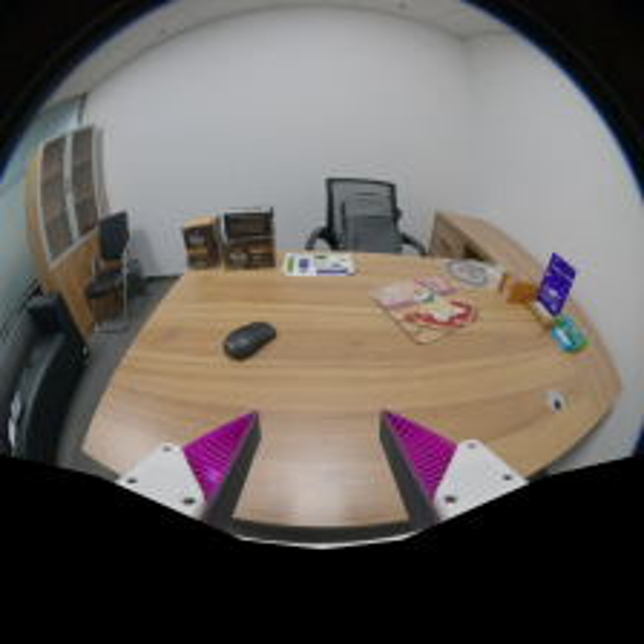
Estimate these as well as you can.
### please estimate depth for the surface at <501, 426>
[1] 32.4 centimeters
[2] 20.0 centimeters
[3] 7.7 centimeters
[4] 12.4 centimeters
1

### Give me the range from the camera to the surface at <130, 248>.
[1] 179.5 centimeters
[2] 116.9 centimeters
1

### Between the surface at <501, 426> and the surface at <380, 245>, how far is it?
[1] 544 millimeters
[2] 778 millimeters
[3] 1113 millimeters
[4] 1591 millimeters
3

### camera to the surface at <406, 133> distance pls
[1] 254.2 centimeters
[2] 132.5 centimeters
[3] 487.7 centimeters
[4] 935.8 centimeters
2

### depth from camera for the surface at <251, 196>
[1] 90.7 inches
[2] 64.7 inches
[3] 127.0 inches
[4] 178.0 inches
2

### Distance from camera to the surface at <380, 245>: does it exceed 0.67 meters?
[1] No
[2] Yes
2

